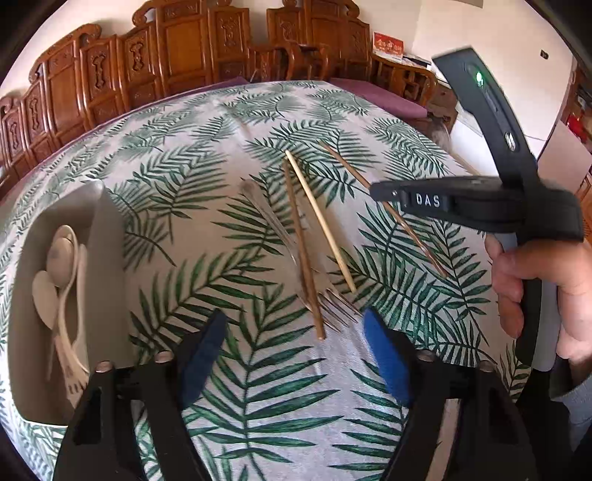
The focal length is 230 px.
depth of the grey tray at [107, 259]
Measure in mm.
128 mm
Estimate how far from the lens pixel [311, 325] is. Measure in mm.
145 mm
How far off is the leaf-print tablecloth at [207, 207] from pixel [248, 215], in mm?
42 mm
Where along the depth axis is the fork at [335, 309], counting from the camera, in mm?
152 mm
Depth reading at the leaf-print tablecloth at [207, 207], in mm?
200 mm
